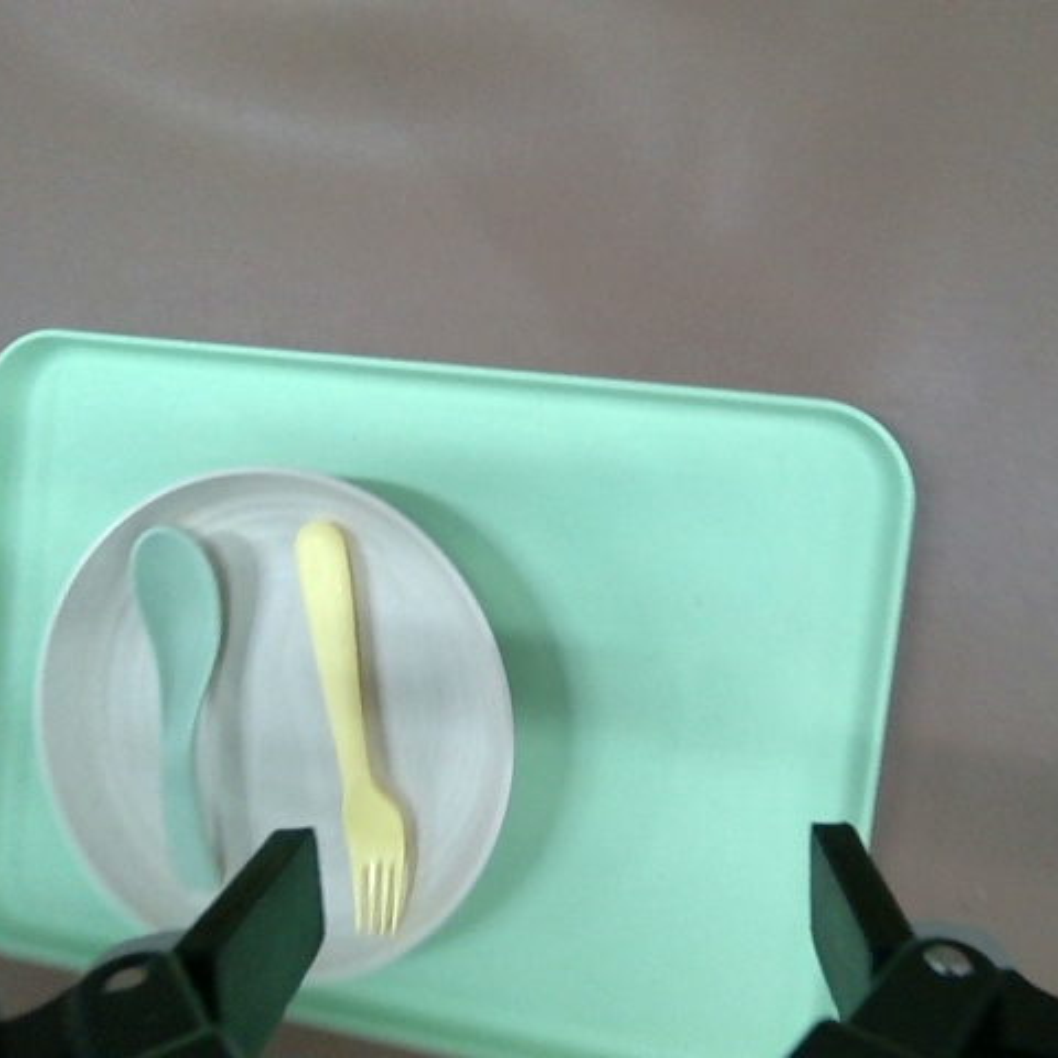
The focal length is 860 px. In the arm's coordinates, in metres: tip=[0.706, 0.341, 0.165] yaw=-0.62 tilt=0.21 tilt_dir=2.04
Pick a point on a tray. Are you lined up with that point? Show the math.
Tray: pixel (677, 556)
Going straight down, the gripper lands at: (670, 683)
Error right in the picture ≈ 0.003 m
Error up in the picture ≈ 0.048 m
Picture right, in the arm's axes = (cos(yaw), sin(yaw)) = (cos(-0.62), sin(-0.62)) = (0.814, -0.581)
Picture up, in the arm's axes = (-sin(yaw), cos(yaw)) = (0.581, 0.814)
Move = error right × picture right + error up × picture up = 0.003 × (0.814, -0.581) + 0.048 × (0.581, 0.814) = (0.030, 0.037) m
Target = tip + move = (0.706, 0.341) + (0.030, 0.037) = (0.736, 0.378) m
Distance to move = √(0.030² + 0.037²) = 0.048 m
Lined up (within 0.02 m)? 0.048 ≥ 0.02, so no
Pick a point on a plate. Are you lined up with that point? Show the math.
Plate: pixel (444, 721)
Going straight down, the gripper lands at: (670, 683)
Error right in the picture ≈ -0.089 m
Error up in the picture ≈ -0.015 m
Picture right, in the arm's axes = (cos(yaw), sin(yaw)) = (cos(-0.62), sin(-0.62)) = (0.814, -0.581)
Picture up, in the arm's axes = (-sin(yaw), cos(yaw)) = (0.581, 0.814)
Move = error right × picture right + error up × picture up = -0.089 × (0.814, -0.581) + (-0.015) × (0.581, 0.814) = (-0.081, 0.039) m
Target = tip + move = (0.706, 0.341) + (-0.081, 0.039) = (0.625, 0.380) m
Distance to move = √((-0.081)² + 0.039²) = 0.090 m
Lined up (within 0.02 m)? 0.090 ≥ 0.02, so no
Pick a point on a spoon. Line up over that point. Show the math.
Spoon: pixel (173, 574)
Going straight down, the gripper lands at: (670, 683)
Error right in the picture ≈ -0.194 m
Error up in the picture ≈ 0.043 m
Picture right, in the arm's axes = (cos(yaw), sin(yaw)) = (cos(-0.62), sin(-0.62)) = (0.814, -0.581)
Picture up, in the arm's axes = (-sin(yaw), cos(yaw)) = (0.581, 0.814)
Move = error right × picture right + error up × picture up = -0.194 × (0.814, -0.581) + 0.043 × (0.581, 0.814) = (-0.133, 0.148) m
Target = tip + move = (0.706, 0.341) + (-0.133, 0.148) = (0.573, 0.489) m
Distance to move = √((-0.133)² + 0.148²) = 0.199 m
Lined up before the move (within 0.02 m)? 0.199 ≥ 0.02, so no
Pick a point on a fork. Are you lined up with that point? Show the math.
Fork: pixel (375, 827)
Going straight down, the gripper lands at: (670, 683)
Error right in the picture ≈ -0.116 m
Error up in the picture ≈ -0.057 m
Picture right, in the arm's axes = (cos(yaw), sin(yaw)) = (cos(-0.62), sin(-0.62)) = (0.814, -0.581)
Picture up, in the arm's axes = (-sin(yaw), cos(yaw)) = (0.581, 0.814)
Move = error right × picture right + error up × picture up = -0.116 × (0.814, -0.581) + (-0.057) × (0.581, 0.814) = (-0.128, 0.021) m
Target = tip + move = (0.706, 0.341) + (-0.128, 0.021) = (0.578, 0.362) m
Distance to move = √((-0.128)² + 0.021²) = 0.130 m
Lined up (within 0.02 m)? 0.130 ≥ 0.02, so no
